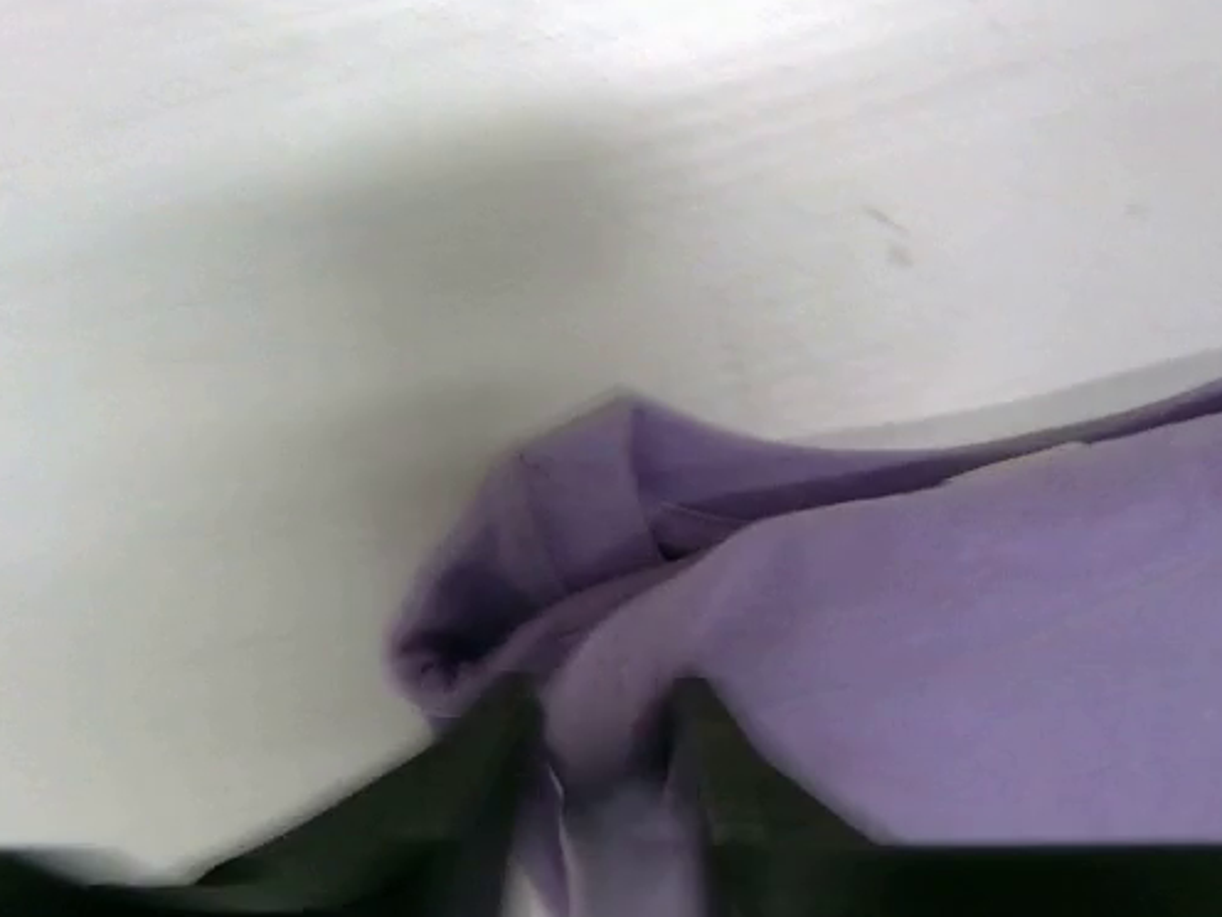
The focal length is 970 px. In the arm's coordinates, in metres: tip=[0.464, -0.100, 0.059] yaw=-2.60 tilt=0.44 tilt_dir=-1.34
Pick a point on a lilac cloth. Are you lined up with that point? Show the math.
Lilac cloth: at (1164, 629)
Where the gripper would land: (590, 620)
Error right in the image: about 0.113 m
Error up in the image: about -0.011 m
Image right, in the arm's axes = (cos(yaw), sin(yaw)) = (cos(-2.60), sin(-2.60)) = (-0.857, -0.516)
Image up, in the arm's axes = (-sin(yaw), cos(yaw)) = (0.516, -0.857)
Move = error right * image right + error up * image up = 0.113 * (-0.857, -0.516) + (-0.011) * (0.516, -0.857) = (-0.103, -0.049) m
Goal = tip + move = (0.464, -0.100) + (-0.103, -0.049) = (0.361, -0.149) m
Distance to move = sqrt((-0.103)^2 + (-0.049)^2) = 0.114 m
Lined up (within 0.02 m)? 0.114 >= 0.02, so no
